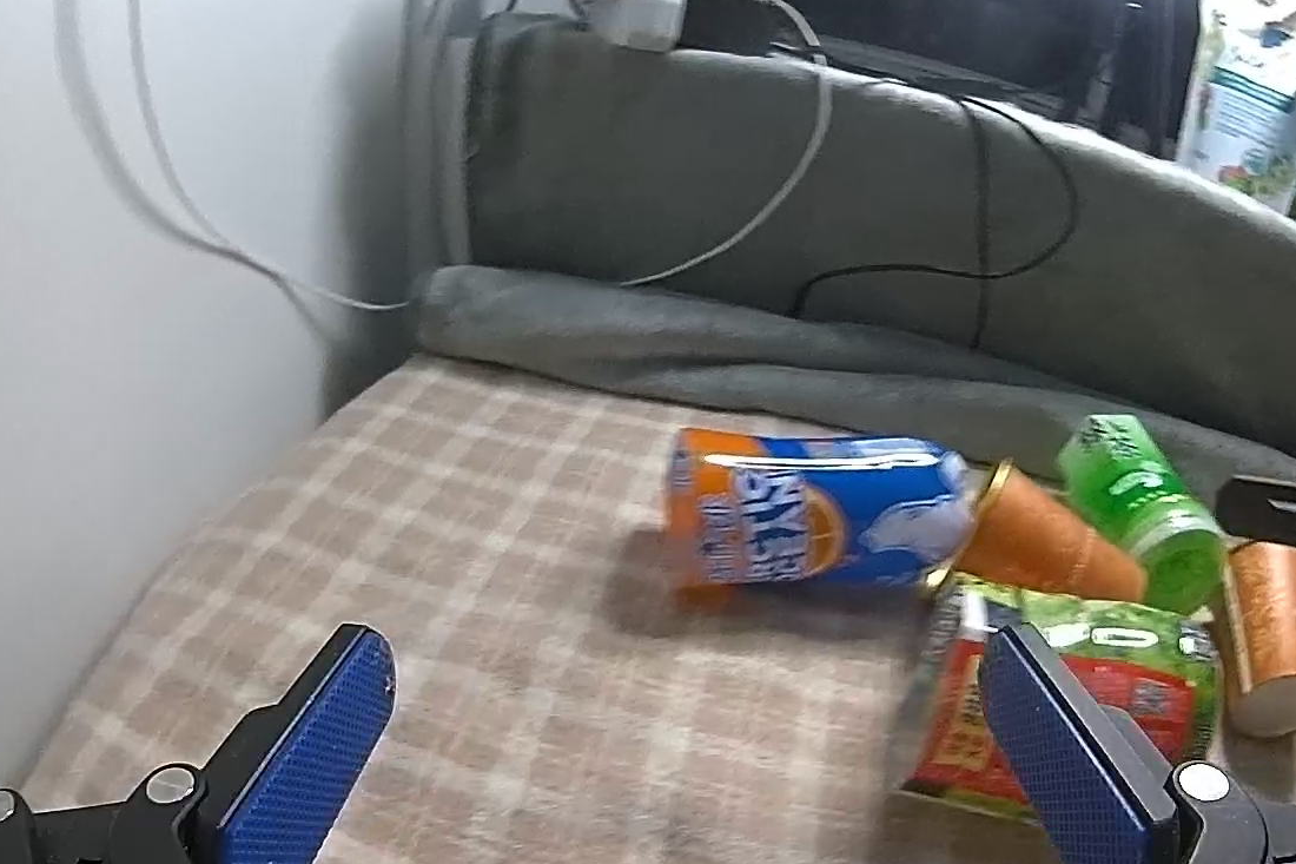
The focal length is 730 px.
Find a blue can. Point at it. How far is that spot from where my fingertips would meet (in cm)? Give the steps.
Where the fingertips would meet: pixel (685, 611), depth ~ 13.1 cm
Blue can: pixel (820, 513), depth ~ 27.4 cm
Forward = object depth - fingertip depth = 27.4 - 13.1 = 14.3 cm
Right of the fingertips ~ 5.1 cm
Down from the fingertips ~ 0.0 cm
Distance = sqrt(forward**2 + right**2 + down**2) = sqrt(14.3**2 + 5.1**2 + 0.0**2) = 15.2 cm
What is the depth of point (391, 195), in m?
0.452
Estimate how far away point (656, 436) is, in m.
0.390
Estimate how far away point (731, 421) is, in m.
0.410
